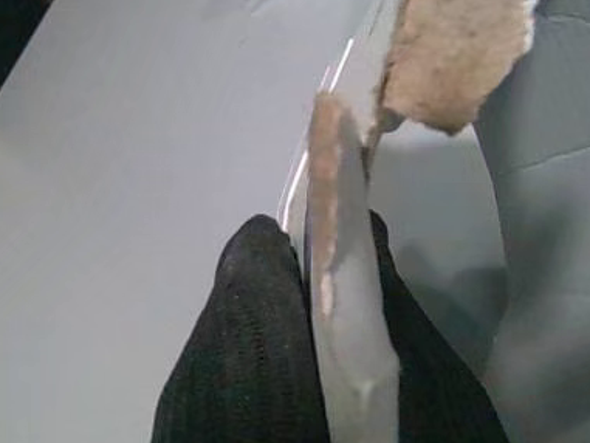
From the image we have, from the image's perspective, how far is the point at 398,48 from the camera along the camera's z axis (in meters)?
0.066

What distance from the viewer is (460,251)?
15.0 cm

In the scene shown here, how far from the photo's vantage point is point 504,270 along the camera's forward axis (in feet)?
0.464

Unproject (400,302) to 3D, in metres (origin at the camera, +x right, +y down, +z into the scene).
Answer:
(0.011, 0.009, 0.070)

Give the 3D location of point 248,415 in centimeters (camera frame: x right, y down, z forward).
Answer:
(-0.5, 1.8, 5.9)

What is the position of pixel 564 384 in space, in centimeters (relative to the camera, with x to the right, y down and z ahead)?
(4.7, 2.9, 11.5)

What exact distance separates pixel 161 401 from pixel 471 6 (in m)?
0.052

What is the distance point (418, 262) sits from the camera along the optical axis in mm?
156

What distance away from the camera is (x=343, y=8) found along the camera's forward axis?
0.255 m

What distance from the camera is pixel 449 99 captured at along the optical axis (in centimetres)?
6.4

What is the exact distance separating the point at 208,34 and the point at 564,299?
0.857 feet

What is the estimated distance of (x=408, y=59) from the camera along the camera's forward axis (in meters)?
0.066

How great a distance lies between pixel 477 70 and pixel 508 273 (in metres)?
0.078

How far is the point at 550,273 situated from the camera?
4.67 inches

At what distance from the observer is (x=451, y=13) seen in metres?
0.065
